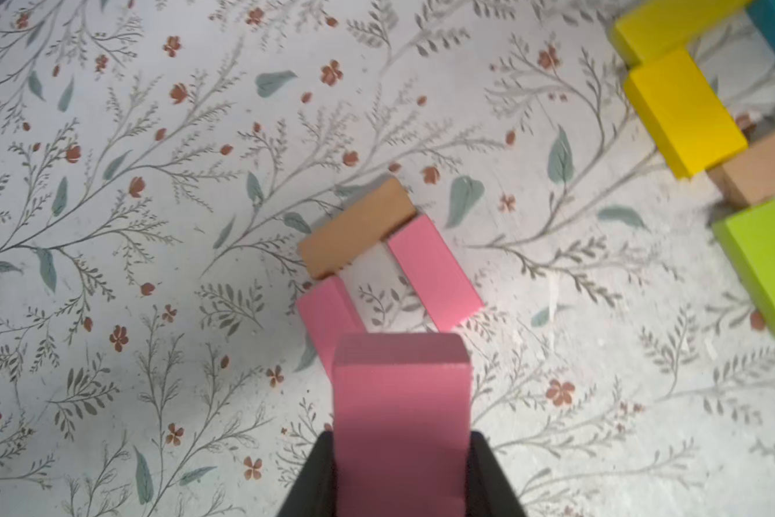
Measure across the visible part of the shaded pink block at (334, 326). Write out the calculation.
Physical span: about 3.2 cm
Edges: (310, 338), (358, 315)
Span in the image = sqrt((358 - 310)^2 + (338 - 315)^2) = 53 px
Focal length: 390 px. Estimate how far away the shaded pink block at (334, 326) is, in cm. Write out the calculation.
Depth = focal length * physical span / span in the image = 390 * 3.2 / 53 = 23.5 cm
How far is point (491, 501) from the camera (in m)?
0.071
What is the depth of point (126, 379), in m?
0.278
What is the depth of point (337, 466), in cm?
8.0
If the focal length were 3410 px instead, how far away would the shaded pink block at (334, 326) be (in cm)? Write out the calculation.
Depth = focal length * physical span / span in the image = 3410 * 3.2 / 53 = 205.9 cm
